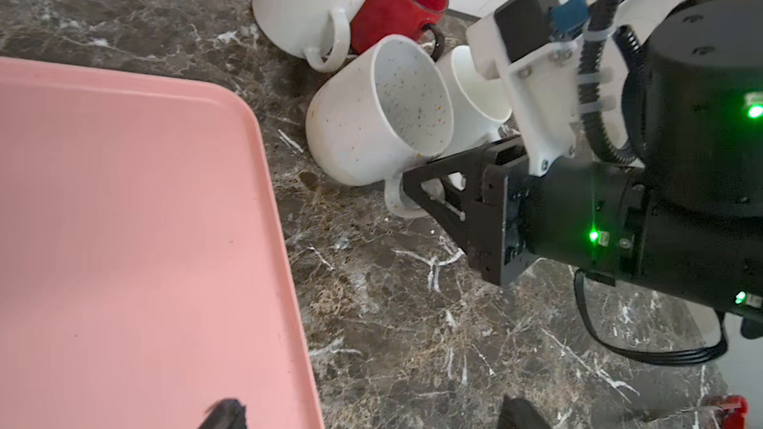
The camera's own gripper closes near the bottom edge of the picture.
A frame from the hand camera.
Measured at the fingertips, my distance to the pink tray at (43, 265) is 21.4 cm.
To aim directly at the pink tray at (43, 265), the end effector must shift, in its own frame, down.
